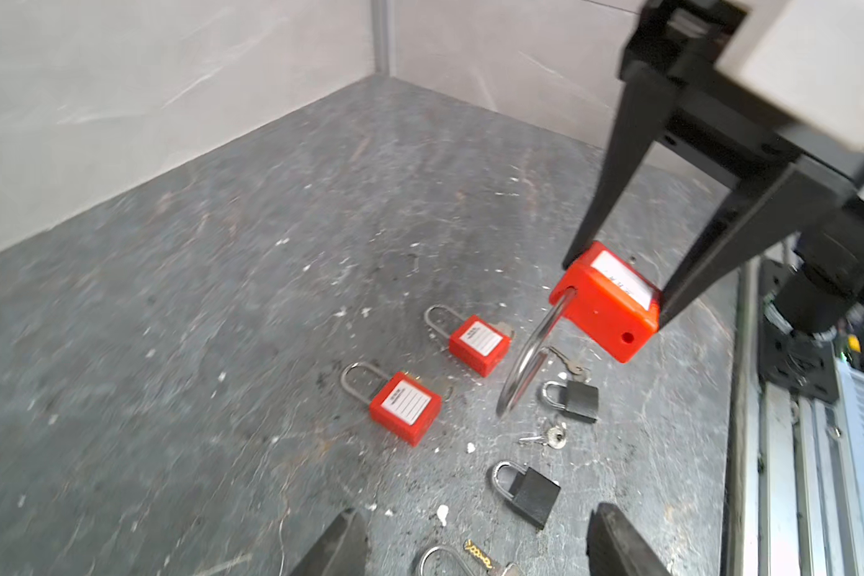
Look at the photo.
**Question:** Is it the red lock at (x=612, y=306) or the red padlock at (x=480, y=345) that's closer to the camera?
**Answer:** the red lock

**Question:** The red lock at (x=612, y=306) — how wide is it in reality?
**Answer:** 3.9 centimetres

